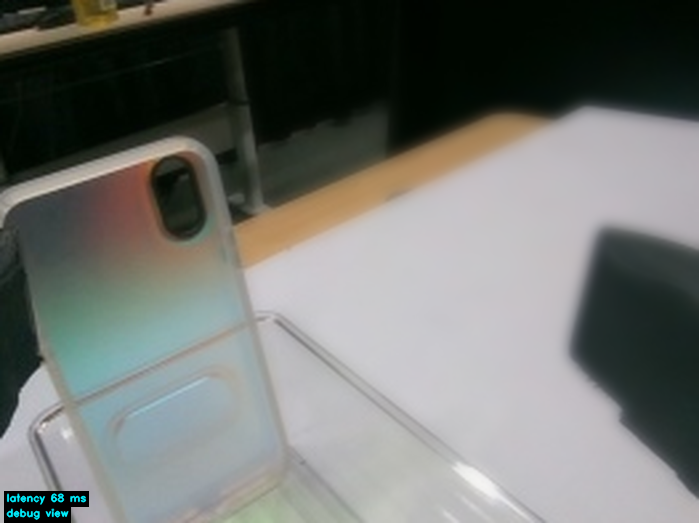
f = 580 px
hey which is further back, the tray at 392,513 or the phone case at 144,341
The tray sits farther back.
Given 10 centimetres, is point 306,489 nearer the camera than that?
no
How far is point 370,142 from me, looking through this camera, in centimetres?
I'd estimate 238.1 centimetres.
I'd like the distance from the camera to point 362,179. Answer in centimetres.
Roughly 56.4 centimetres from the viewpoint.
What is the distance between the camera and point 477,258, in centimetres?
39.8 centimetres.
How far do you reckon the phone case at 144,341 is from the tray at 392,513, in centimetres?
My estimate is 12.0 centimetres.
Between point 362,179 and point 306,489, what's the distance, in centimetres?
~36.9 centimetres
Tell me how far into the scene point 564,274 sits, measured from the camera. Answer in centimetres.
It's about 37.7 centimetres away.
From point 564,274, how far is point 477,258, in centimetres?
About 5.3 centimetres, straight-line.
